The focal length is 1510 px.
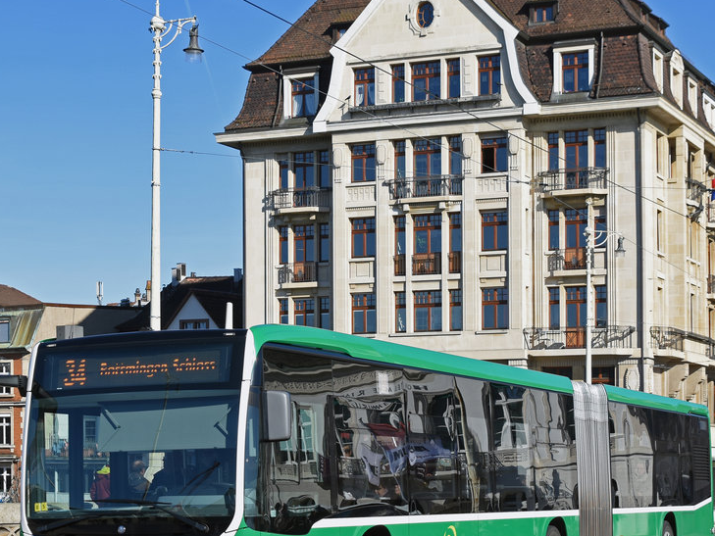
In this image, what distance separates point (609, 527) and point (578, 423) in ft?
6.75

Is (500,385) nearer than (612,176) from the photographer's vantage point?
Yes

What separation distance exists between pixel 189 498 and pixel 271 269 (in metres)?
44.6

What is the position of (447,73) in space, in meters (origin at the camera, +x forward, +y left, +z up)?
(54.83, -3.26, 7.03)

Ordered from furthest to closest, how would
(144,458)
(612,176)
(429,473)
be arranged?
(612,176) > (429,473) > (144,458)

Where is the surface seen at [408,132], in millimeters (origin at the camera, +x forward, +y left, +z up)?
(55273, -1861, 4939)

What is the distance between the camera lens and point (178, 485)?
44.8ft

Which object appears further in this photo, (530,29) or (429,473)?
(530,29)

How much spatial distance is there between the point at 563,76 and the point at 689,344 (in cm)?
1080

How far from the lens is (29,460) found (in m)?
14.2

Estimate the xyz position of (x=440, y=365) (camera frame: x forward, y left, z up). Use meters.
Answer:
(17.74, -0.98, -1.15)

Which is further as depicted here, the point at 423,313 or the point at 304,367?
the point at 423,313

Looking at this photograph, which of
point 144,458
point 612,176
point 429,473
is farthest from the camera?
point 612,176

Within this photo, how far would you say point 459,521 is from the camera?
17.7m

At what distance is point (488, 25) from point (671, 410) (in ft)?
97.4

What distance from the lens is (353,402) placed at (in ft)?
51.0

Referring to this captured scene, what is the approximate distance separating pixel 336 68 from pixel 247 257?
820 centimetres

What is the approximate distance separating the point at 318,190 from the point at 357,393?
42188 millimetres

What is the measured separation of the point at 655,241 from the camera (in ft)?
178

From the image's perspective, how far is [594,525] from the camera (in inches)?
886

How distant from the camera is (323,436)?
14.9 metres

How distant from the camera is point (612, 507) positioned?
23247mm

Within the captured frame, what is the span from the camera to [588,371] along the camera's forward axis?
42.9 meters
